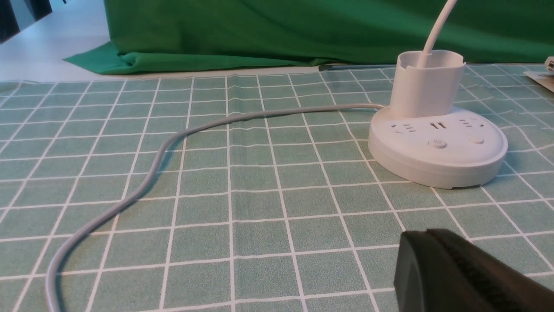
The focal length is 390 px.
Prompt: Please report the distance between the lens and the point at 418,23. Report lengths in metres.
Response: 0.601 m.

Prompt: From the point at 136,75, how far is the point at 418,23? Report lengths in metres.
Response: 0.434 m.

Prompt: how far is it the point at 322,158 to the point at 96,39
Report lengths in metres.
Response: 0.534 m.

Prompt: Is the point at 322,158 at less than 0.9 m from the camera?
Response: Yes.

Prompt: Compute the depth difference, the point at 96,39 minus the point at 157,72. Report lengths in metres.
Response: 0.123 m.

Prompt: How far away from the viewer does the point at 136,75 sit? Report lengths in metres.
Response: 0.585 m.

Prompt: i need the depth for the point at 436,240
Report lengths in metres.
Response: 0.107 m.

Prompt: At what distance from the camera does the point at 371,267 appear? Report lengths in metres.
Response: 0.294 m.

